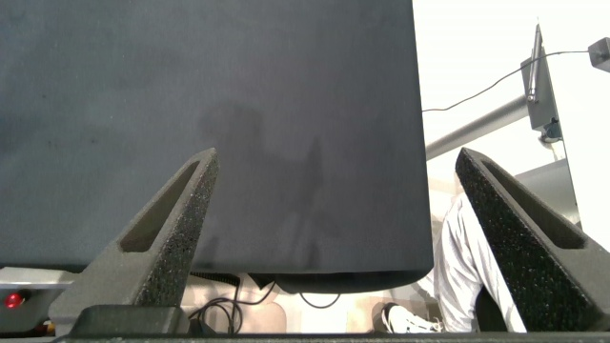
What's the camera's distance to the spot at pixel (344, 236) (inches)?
It's 13.2 inches away.

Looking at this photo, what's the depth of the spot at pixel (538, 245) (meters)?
The depth is 0.078 meters.

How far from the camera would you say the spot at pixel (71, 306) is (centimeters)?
Maybe 6.4 centimeters.

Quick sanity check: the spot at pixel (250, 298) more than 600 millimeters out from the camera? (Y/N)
Y

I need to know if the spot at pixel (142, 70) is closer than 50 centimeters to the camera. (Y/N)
Y

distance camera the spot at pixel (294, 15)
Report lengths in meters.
About 0.386 meters from the camera.

